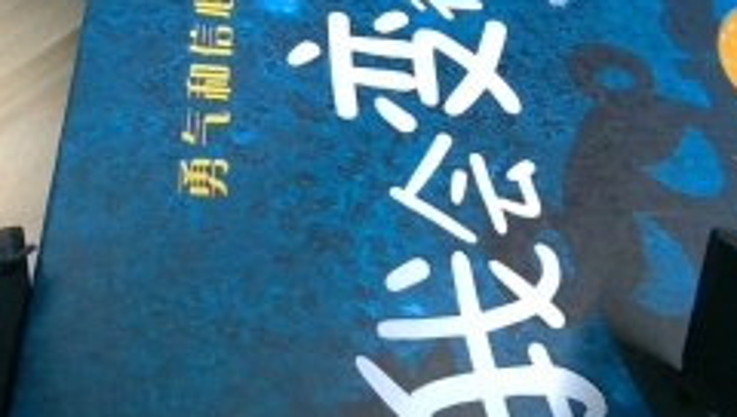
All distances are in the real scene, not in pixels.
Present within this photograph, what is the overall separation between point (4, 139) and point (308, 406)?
10.6cm

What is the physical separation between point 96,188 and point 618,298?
0.241 feet

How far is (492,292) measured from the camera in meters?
0.092

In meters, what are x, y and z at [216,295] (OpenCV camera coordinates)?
(-0.019, 0.011, 0.084)

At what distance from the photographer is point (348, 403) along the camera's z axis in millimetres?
81

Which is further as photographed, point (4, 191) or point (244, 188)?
point (4, 191)

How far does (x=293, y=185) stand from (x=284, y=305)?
1.8 centimetres

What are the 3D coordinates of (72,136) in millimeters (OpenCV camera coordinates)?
(-42, -10, 91)

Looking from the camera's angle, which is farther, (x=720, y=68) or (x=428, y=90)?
(x=720, y=68)

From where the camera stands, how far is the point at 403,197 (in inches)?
3.80

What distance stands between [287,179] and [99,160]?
26 mm

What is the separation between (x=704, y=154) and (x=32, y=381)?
0.105 metres

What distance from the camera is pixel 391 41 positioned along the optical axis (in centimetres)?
11.2

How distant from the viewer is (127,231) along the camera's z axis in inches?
3.36

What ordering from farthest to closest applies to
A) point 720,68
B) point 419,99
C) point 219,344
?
point 720,68, point 419,99, point 219,344

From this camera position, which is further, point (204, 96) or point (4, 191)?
point (4, 191)

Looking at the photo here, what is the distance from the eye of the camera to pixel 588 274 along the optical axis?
9.7cm

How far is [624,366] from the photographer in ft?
0.298

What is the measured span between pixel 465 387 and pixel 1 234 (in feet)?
0.194

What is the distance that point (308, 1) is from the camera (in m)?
0.114

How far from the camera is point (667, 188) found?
0.108m

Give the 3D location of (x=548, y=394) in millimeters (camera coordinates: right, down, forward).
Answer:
(22, 23, 87)

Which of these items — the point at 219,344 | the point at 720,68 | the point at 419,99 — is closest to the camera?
the point at 219,344
